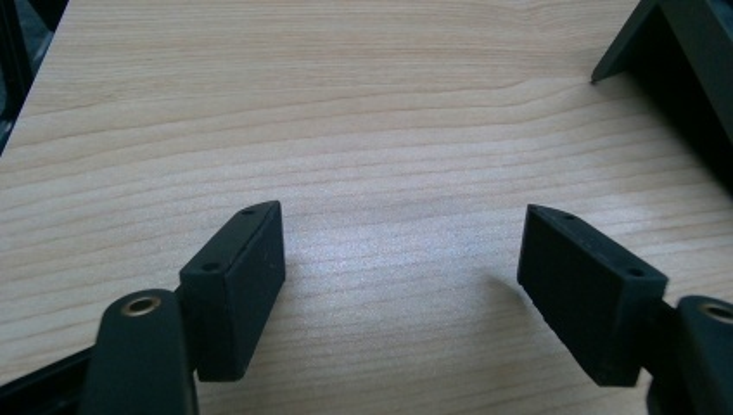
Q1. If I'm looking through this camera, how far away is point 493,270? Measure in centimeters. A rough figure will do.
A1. Depth: 11 centimeters.

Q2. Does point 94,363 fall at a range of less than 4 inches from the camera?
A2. Yes.

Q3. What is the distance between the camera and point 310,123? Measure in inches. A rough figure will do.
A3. 5 inches, roughly.

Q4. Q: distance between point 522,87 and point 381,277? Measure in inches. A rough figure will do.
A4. Around 4 inches, point to point.

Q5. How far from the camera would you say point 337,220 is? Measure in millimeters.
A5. It's roughly 120 millimeters from the lens.

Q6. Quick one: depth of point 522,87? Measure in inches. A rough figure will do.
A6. 6 inches.

